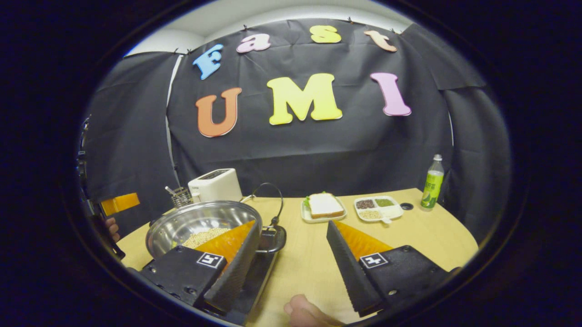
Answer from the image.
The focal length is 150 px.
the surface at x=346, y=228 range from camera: 11.9 cm.
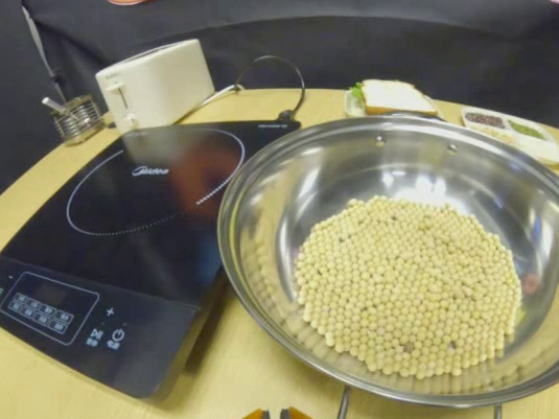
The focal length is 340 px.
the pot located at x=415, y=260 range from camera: 24.5 cm.
